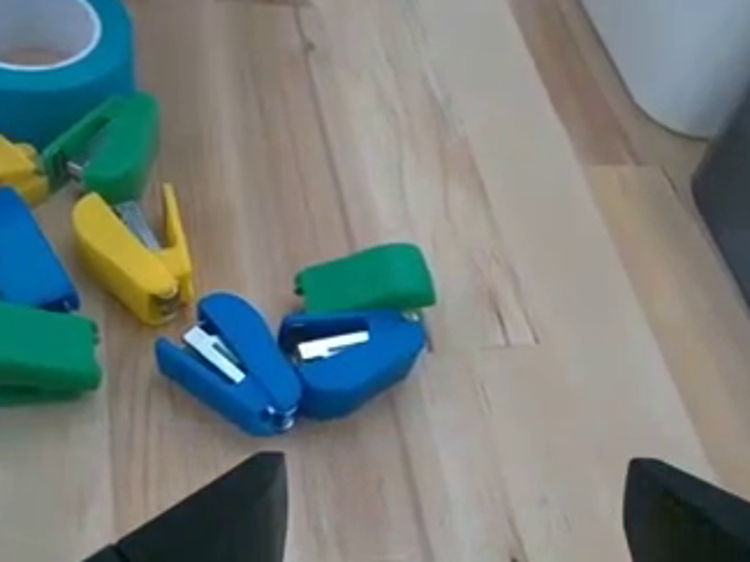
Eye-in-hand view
What two moves in the plane normal to the approach direction would put the TCP in line with the bright blue tape roll? Use cm. Answer in a sentence.
Answer:
For a straight-on approach to the bright blue tape roll, shift the end effector 13.4 cm to the left and 7.5 cm up.
From the tips of the fingers, how far forward along the approach axis is the bright blue tape roll? Use cm. Answer in a sentence.
Answer:
In the pointing direction, the distance still to close between the jaws and the bright blue tape roll is 16.6 cm.
